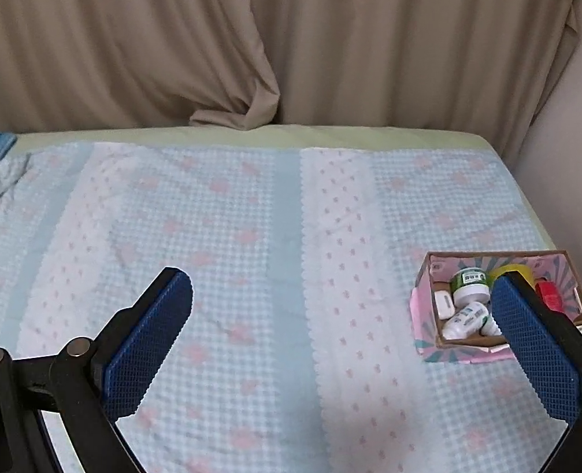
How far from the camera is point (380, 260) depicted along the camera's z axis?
0.680 m

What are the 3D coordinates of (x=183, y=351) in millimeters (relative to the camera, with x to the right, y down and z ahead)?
(-183, 196, 562)

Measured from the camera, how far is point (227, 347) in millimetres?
571

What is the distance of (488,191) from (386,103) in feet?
1.277

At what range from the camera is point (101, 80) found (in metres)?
0.835

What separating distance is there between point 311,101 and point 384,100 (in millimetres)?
213

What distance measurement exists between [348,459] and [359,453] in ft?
0.064

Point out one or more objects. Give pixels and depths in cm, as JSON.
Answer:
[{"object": "small pink cardboard box", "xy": [424, 309], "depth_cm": 55.9}, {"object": "green label", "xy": [468, 279], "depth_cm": 57.4}]

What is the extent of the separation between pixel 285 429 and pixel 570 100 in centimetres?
104.9

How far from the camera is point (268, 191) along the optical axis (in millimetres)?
790

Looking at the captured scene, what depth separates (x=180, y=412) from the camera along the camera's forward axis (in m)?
0.494

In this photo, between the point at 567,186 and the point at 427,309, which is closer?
the point at 427,309

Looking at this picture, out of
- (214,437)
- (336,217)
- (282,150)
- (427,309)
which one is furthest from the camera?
(282,150)

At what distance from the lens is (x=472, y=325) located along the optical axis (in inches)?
20.79

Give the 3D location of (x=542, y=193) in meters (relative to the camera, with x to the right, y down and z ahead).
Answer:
(0.772, -0.104, 0.896)

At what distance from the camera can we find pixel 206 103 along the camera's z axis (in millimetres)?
932

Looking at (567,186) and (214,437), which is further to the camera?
(567,186)

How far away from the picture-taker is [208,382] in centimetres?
53.0
